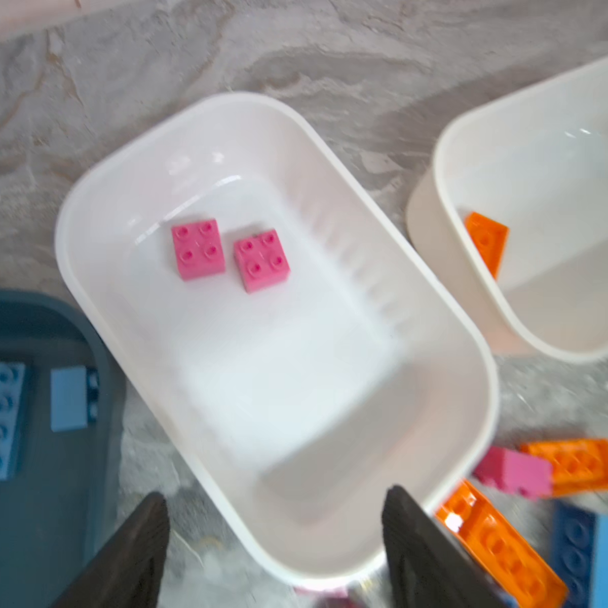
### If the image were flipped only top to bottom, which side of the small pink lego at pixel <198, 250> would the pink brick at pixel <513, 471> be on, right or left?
right

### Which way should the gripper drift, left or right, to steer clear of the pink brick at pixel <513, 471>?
left

